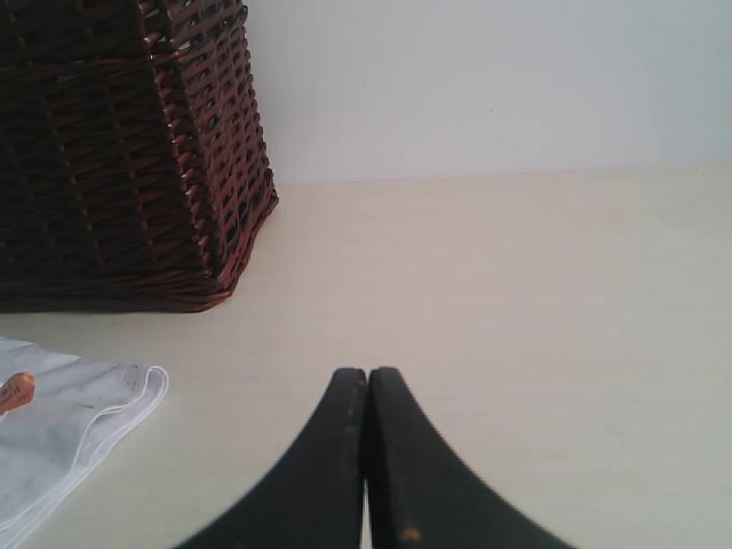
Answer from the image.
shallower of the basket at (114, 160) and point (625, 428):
point (625, 428)
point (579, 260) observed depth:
0.496 meters
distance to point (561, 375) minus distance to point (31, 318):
-0.098 meters
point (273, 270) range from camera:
0.516 meters
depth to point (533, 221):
0.561 meters
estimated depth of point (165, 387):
0.393 meters
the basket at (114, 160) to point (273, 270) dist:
0.163 meters
